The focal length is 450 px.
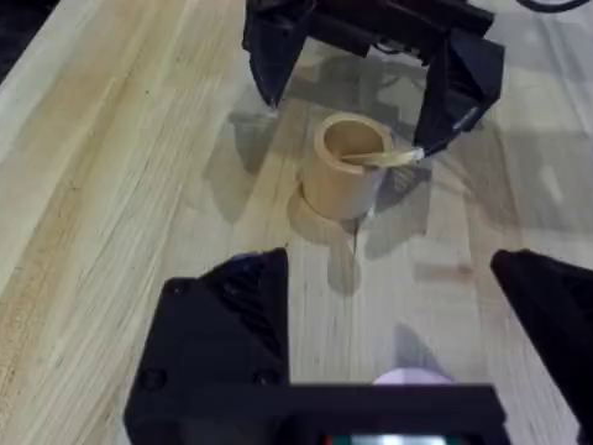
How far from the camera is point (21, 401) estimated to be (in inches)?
9.92

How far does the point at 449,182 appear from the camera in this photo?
38.7 centimetres

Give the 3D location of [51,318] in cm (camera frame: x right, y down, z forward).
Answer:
(-15.4, 6.0, 28.0)

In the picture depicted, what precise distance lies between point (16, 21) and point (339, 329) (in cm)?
196.6

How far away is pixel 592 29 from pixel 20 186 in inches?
25.36

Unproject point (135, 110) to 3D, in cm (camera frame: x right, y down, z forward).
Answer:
(-14.0, -9.7, 38.8)

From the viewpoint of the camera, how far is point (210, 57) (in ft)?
1.445

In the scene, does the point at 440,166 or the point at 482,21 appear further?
the point at 440,166

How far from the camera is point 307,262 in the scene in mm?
326

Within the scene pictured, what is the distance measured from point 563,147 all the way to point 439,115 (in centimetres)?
21.0

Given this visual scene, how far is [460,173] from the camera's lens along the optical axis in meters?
0.394

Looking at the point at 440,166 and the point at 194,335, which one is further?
the point at 440,166

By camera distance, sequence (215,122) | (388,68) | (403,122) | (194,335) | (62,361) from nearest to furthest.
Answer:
1. (194,335)
2. (62,361)
3. (215,122)
4. (403,122)
5. (388,68)

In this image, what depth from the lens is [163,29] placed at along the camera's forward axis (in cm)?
45.6

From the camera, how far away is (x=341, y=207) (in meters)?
0.335

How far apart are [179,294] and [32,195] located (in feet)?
0.831

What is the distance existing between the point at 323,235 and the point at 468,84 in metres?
0.144

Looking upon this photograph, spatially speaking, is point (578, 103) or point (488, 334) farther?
point (578, 103)

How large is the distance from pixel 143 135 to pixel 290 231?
15.1 centimetres

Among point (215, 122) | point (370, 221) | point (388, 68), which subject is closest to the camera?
point (370, 221)

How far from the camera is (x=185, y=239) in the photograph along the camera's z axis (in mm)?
324

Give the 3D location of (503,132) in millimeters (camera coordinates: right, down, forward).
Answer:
(196, -85, 431)

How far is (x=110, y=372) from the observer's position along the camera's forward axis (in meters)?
0.267
